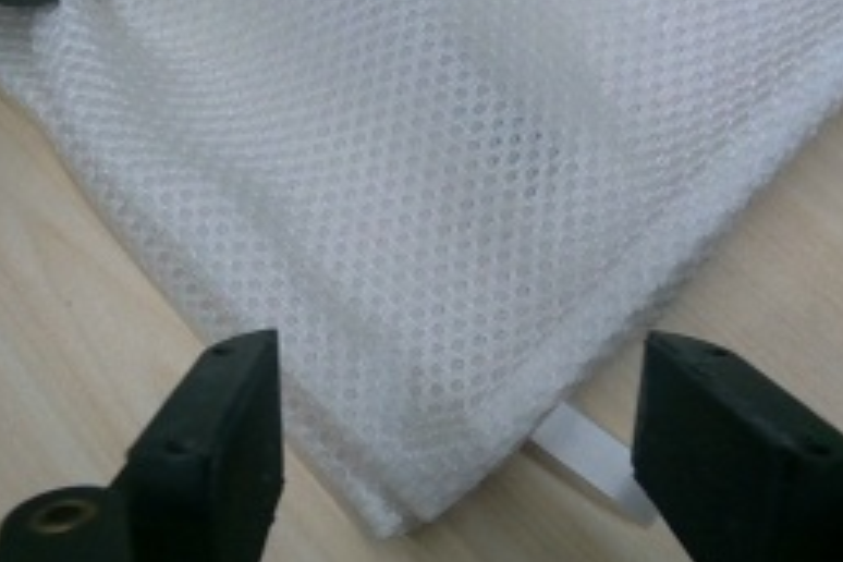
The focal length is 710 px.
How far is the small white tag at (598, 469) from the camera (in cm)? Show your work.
True size ≈ 1.2 cm
Endpoints: (583, 489), (620, 443)
Size in pixels = sqrt((620 - 583)^2 + (489 - 443)^2) = 59 px
Distance from the camera = focal length * true size / size in pixels = 710 * 1.2 / 59 = 14.4 cm
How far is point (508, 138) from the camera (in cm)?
15.7
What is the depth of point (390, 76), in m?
0.164
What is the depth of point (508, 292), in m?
0.153
